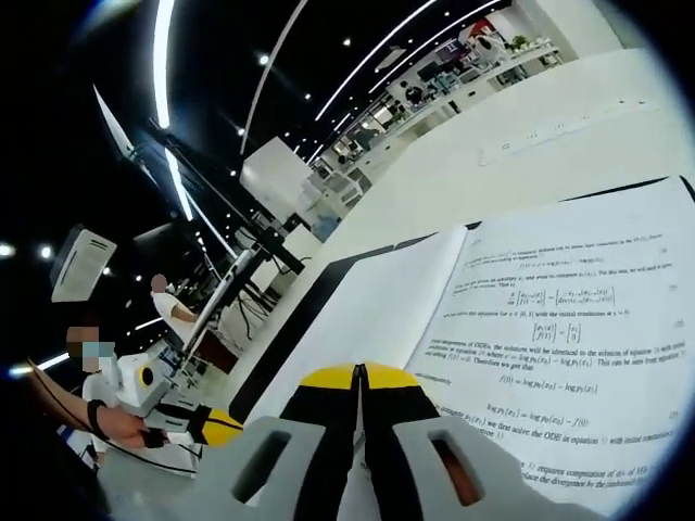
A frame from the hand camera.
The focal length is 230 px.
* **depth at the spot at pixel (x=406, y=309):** 15.8 centimetres
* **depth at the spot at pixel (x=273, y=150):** 417.8 centimetres
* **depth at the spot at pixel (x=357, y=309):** 21.5 centimetres
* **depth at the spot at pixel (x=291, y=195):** 406.5 centimetres
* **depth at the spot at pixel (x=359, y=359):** 15.6 centimetres
